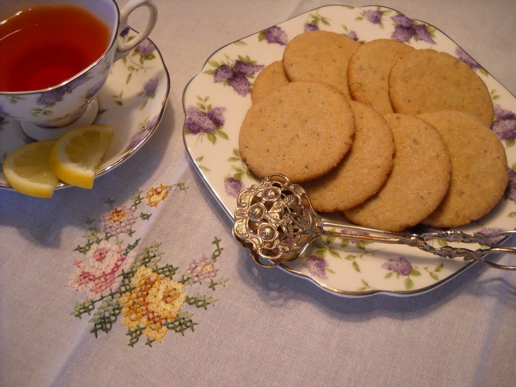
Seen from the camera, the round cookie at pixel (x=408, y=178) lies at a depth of 32.0cm.
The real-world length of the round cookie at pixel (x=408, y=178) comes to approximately 6.7cm.
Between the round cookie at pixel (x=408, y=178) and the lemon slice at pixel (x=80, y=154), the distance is 19.8cm.
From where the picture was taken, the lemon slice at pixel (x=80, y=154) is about 32.4cm away.
